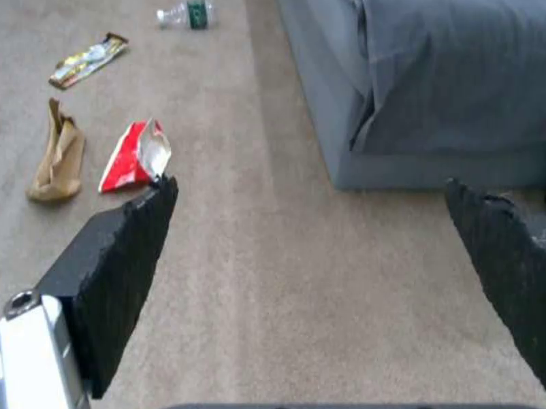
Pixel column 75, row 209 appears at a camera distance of 574 millimetres.
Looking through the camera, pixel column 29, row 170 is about 618 millimetres away.
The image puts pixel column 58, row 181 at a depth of 553 millimetres.
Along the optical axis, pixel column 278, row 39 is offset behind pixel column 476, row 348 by 547 millimetres.
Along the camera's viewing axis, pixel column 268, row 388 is 433 millimetres out.
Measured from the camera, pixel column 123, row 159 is 625 millimetres away.
